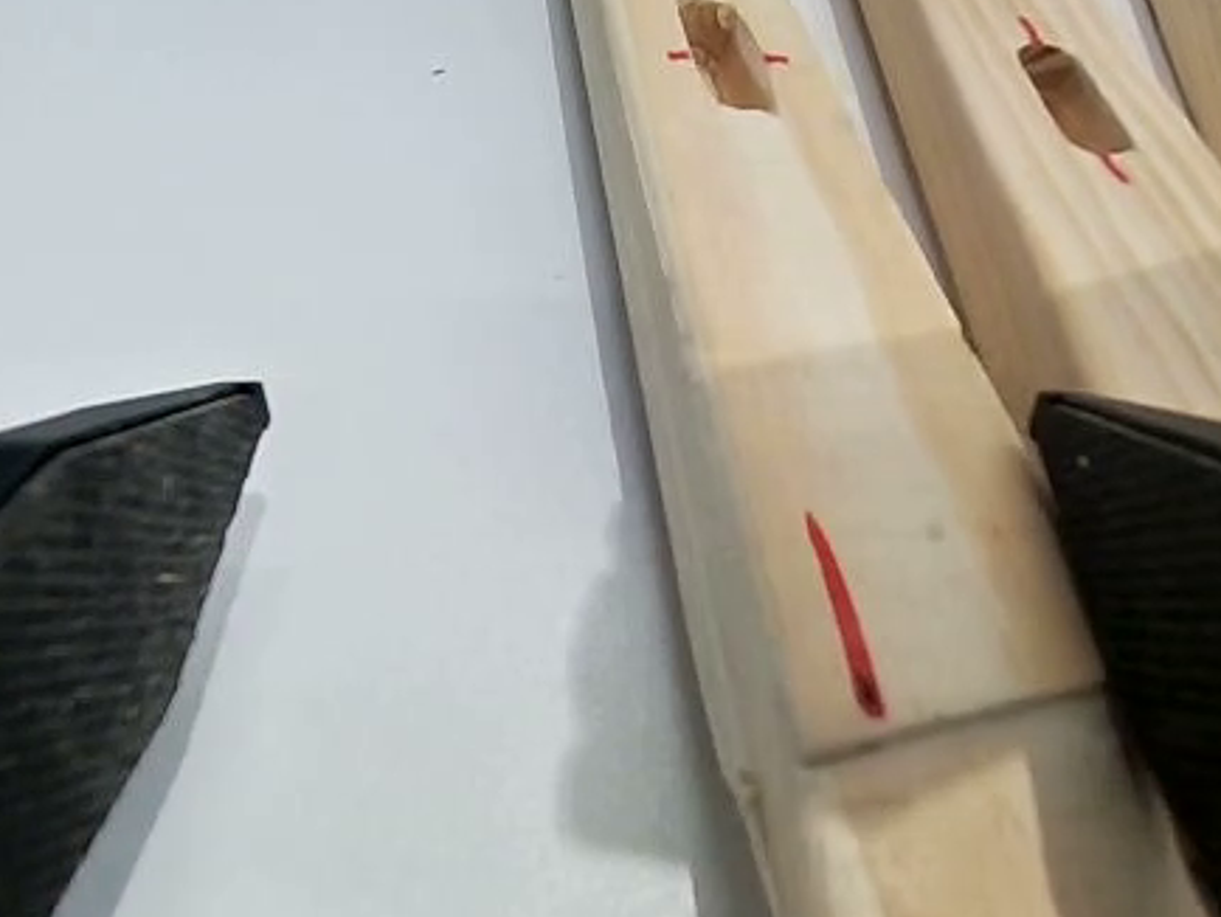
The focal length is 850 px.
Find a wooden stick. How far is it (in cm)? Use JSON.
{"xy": [977, 879], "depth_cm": 6.5}
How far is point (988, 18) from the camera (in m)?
0.16
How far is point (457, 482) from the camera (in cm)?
11.3
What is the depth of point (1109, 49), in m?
0.16
